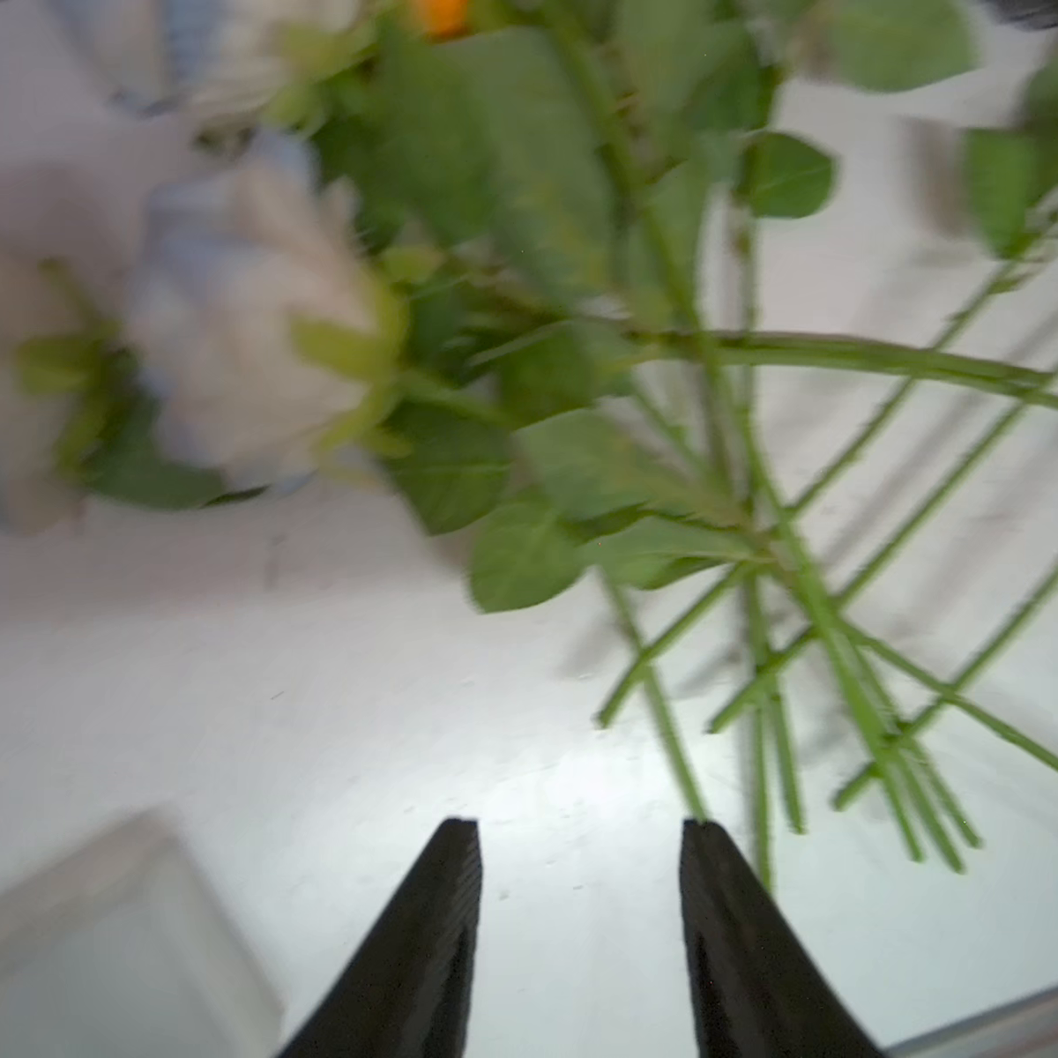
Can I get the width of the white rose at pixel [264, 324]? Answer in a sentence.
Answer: The true width of the white rose at pixel [264, 324] is 0.054 meters.
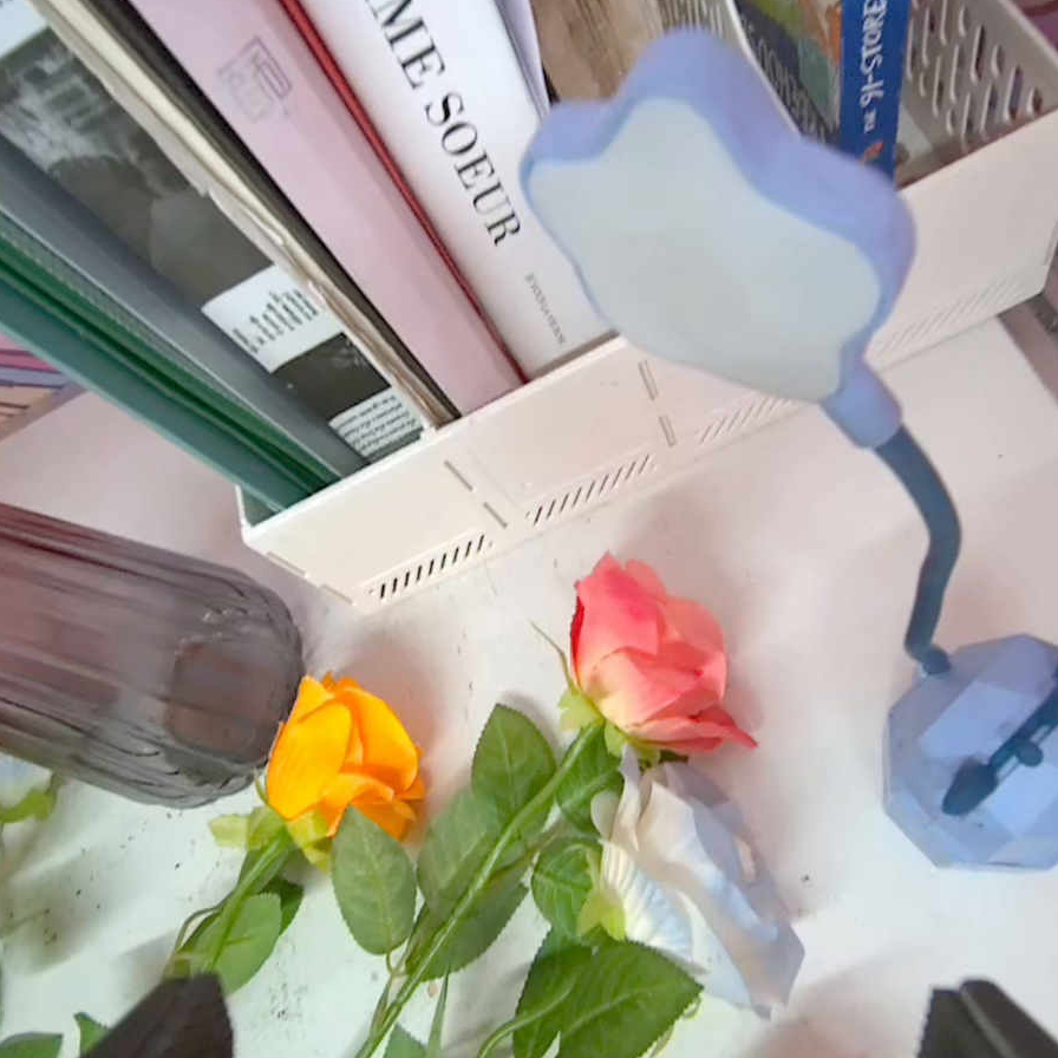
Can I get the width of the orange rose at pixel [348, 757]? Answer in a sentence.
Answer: The true width of the orange rose at pixel [348, 757] is 0.058 meters.
